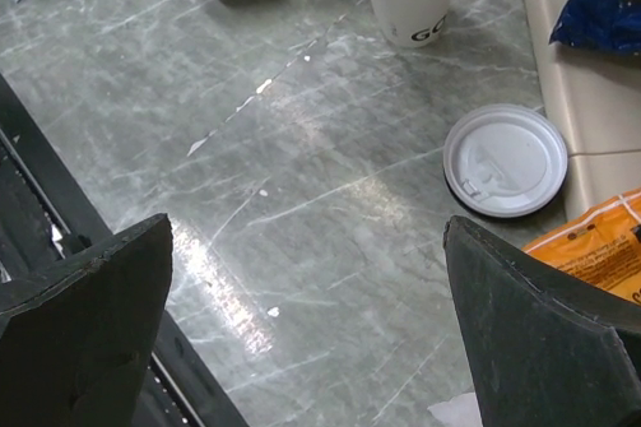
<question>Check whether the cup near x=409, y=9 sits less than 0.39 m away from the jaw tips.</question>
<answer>Yes</answer>
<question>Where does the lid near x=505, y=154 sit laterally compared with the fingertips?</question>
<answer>147 mm to the right</answer>
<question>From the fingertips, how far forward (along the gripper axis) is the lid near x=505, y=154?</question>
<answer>184 mm</answer>
